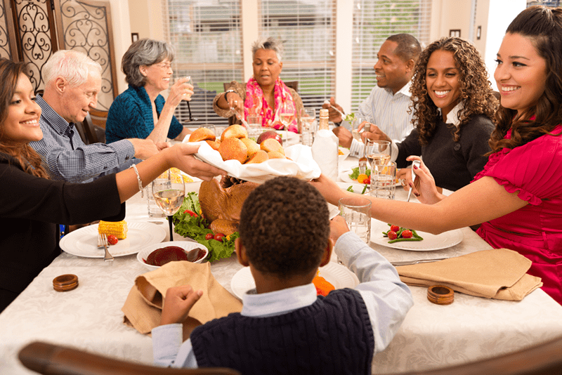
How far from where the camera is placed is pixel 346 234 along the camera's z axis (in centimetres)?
104

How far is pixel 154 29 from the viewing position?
18.4ft

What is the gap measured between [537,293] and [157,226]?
1.13m

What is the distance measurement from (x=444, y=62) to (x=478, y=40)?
352 cm

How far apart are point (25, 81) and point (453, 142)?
1.75 m

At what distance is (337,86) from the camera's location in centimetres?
589

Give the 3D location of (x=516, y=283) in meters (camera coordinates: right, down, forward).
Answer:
(0.56, 0.23, 1.03)

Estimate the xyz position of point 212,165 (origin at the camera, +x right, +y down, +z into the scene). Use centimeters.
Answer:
(-20, -6, 128)

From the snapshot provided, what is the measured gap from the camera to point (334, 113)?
3.03 metres

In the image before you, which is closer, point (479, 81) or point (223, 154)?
point (223, 154)

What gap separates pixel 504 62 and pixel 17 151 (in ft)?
5.16

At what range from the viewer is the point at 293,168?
121 cm

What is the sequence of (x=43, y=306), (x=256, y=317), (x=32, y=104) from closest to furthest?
(x=256, y=317)
(x=43, y=306)
(x=32, y=104)

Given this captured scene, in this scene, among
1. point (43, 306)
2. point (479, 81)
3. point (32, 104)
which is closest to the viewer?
point (43, 306)

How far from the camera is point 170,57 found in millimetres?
3033

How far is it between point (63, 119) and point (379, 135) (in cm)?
164

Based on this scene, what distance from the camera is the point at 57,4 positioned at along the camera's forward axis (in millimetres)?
4312

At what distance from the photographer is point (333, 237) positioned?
3.51 feet

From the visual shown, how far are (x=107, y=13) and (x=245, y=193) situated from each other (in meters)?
4.41

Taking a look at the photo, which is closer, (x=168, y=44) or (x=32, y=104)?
(x=32, y=104)

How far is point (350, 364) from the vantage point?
73 cm

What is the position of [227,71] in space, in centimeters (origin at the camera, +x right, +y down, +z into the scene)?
(-72, -155, 582)

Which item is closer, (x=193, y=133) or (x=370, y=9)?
(x=193, y=133)
